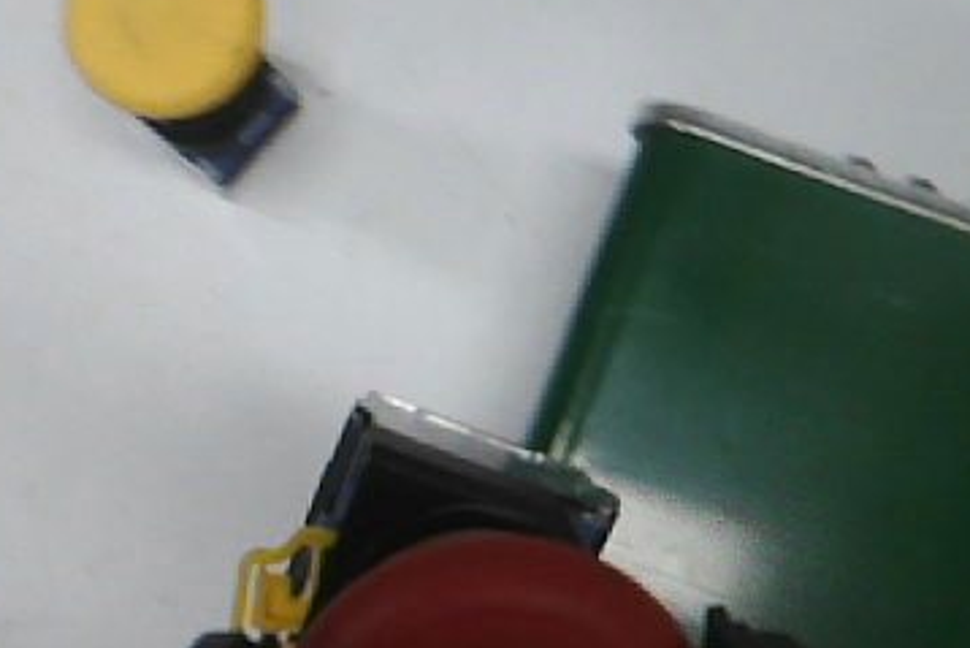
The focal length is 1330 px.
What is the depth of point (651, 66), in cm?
33.3
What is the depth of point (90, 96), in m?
0.324
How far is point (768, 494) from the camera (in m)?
0.261
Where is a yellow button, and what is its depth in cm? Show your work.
Pixel: (166, 4)
Endpoints: (66, 20), (264, 20)
Size in the image = 264 - 66 = 198 px
Physical size ≈ 3.7 cm
Depth = focal length × physical size / size in the image = 1330 × 3.7 / 198 = 24.9 cm
